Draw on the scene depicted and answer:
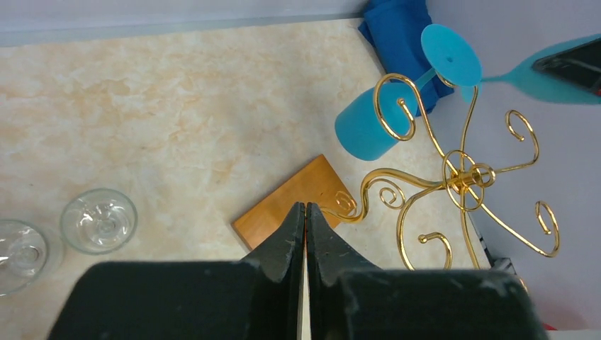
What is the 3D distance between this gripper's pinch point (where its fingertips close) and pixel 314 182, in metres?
0.404

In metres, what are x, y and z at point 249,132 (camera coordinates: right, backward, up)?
(-0.098, -0.538, 0.067)

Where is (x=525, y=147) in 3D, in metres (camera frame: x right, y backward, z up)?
(0.509, -0.701, 0.052)

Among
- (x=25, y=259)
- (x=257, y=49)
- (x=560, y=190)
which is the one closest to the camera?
(x=25, y=259)

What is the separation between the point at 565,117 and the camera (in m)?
0.624

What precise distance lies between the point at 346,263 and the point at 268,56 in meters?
0.578

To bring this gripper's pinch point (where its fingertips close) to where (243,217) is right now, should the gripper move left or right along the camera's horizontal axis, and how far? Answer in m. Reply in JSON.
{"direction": "left", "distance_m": 0.097}

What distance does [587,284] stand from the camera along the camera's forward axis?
68.4 centimetres

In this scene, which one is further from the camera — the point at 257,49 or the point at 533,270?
the point at 533,270

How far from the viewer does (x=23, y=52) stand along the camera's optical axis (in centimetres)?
40.7

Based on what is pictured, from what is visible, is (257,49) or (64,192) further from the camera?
(257,49)

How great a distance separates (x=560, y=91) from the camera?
1.252ft

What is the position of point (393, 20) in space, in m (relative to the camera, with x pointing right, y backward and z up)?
(0.203, -0.700, 0.344)

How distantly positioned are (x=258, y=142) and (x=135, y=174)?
199 mm

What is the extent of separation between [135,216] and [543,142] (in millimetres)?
808

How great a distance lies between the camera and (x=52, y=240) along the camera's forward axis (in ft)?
1.229

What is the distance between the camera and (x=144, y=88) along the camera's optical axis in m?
0.470

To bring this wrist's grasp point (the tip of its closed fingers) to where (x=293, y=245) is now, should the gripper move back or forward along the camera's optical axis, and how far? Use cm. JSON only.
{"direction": "back", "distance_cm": 5.8}

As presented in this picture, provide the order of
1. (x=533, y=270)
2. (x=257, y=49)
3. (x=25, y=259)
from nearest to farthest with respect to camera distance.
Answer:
1. (x=25, y=259)
2. (x=257, y=49)
3. (x=533, y=270)

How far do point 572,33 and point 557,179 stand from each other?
299 mm

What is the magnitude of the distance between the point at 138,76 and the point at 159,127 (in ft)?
0.284

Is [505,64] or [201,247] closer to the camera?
[201,247]

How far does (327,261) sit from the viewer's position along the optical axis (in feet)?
0.259

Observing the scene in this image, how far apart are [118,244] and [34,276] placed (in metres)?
0.090

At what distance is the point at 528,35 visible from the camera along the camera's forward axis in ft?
2.072

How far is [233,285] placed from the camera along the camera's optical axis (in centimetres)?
3.2

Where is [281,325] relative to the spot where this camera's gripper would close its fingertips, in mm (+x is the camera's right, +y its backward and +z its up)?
(-4, 92, -10)
